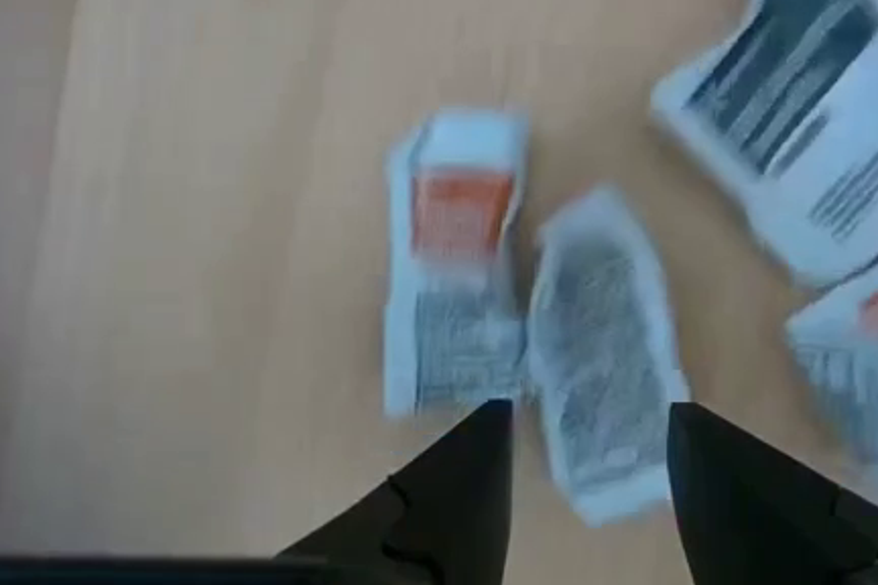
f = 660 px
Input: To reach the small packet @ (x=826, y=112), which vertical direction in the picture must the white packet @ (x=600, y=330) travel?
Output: up
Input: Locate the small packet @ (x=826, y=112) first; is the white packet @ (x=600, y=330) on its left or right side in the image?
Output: left
